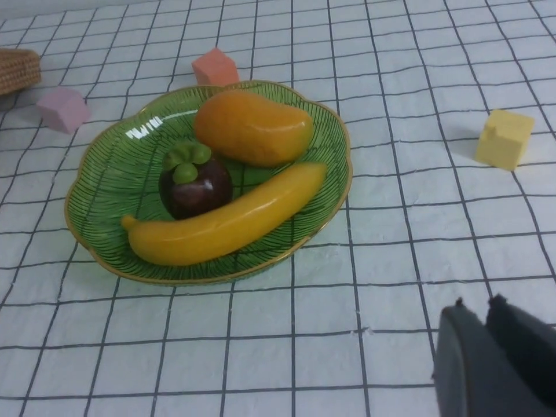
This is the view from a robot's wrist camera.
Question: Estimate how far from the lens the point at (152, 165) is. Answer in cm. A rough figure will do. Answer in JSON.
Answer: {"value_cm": 52}

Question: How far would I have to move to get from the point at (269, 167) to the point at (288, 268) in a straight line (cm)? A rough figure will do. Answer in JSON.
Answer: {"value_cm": 11}

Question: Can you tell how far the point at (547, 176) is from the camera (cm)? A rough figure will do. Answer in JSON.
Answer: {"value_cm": 45}

